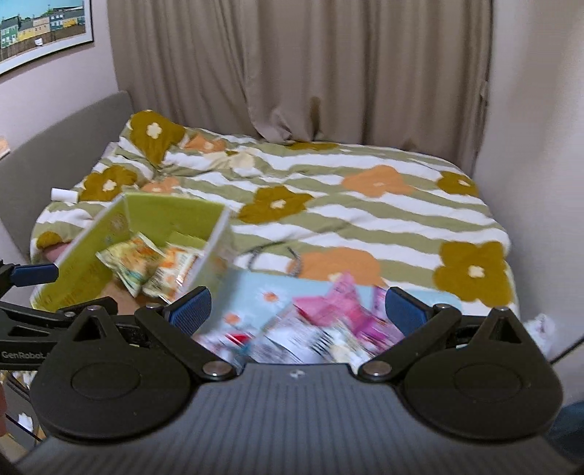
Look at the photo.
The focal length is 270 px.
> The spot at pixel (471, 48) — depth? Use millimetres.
881 millimetres
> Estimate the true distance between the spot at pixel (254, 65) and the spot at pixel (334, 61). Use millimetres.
371 millimetres
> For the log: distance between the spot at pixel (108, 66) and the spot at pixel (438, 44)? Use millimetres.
1841 millimetres
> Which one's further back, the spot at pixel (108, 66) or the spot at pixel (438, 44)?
The spot at pixel (108, 66)
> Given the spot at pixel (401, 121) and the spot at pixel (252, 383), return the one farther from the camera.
The spot at pixel (401, 121)
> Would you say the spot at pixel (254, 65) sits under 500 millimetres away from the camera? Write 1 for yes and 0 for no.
0
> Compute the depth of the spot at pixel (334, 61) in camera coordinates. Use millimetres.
1093 millimetres
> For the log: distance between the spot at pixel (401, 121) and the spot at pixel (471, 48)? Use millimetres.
564 millimetres
